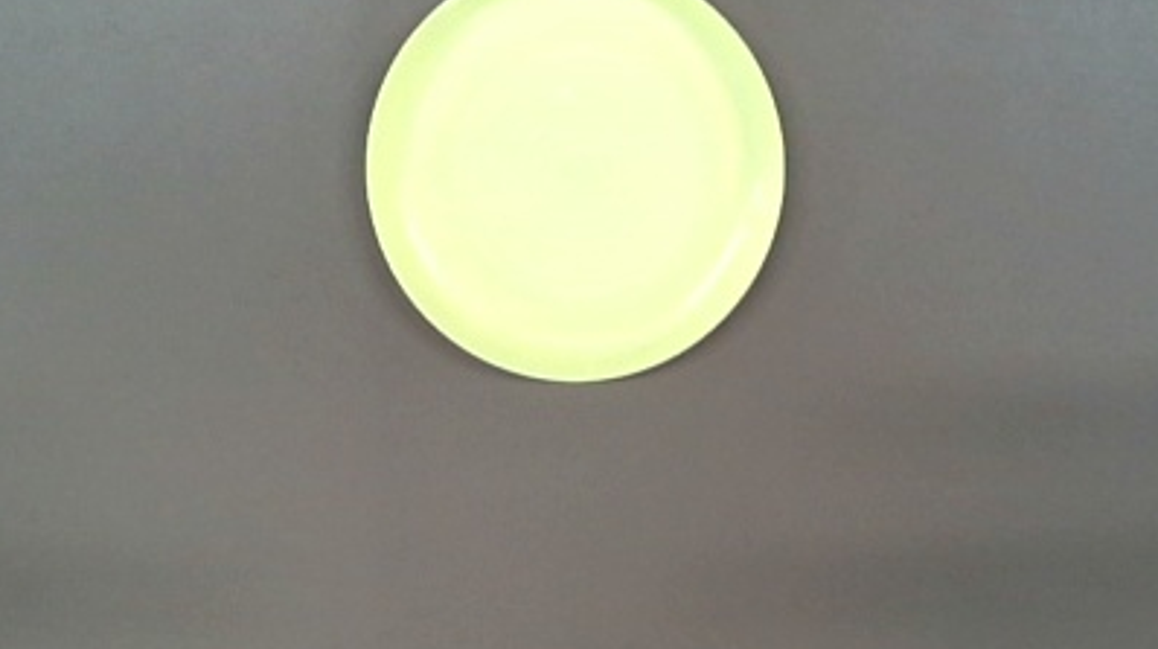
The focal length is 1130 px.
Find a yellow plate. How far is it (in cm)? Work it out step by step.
Position in the image: (571, 126)
Endpoints: (368, 167), (781, 167)
Span in the image = 781 - 368 = 413 px
Real span: about 18.5 cm
Depth = focal length * real span / span in the image = 1130 * 18.5 / 413 = 50.6 cm
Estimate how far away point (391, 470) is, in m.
0.55
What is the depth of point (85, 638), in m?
0.57
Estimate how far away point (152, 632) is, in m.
0.57
